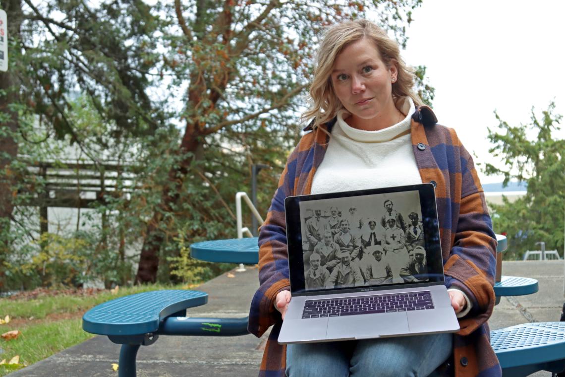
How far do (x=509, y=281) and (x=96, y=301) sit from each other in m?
4.76

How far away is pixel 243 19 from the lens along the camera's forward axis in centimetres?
929

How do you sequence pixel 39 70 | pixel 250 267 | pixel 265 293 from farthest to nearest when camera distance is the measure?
pixel 39 70 > pixel 250 267 > pixel 265 293

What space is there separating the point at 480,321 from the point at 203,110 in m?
7.67

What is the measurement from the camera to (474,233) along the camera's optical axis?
1856mm

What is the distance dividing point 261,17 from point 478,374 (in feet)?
26.3

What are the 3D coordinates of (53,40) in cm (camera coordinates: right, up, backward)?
(-331, 213, -913)

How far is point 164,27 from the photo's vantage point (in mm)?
8945

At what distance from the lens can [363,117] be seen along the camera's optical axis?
6.79 feet

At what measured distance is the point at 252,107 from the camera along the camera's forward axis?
943cm

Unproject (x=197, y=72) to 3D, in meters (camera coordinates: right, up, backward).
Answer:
(-1.18, 1.61, -8.83)

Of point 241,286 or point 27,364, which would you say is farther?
point 241,286

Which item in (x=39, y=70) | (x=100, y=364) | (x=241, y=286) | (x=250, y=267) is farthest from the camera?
(x=39, y=70)

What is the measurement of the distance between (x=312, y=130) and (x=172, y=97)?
767 centimetres

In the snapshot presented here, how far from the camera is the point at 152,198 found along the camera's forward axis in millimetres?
8930

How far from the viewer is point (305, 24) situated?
356 inches

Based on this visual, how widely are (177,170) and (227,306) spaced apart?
4772 mm

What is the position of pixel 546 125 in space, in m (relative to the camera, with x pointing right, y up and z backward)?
(5.43, 1.29, -13.01)

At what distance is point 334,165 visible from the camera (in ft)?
6.82

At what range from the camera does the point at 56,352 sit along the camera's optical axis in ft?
12.8

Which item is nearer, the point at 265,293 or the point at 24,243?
the point at 265,293

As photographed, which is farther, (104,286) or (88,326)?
(104,286)

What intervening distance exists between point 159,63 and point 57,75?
1532 mm
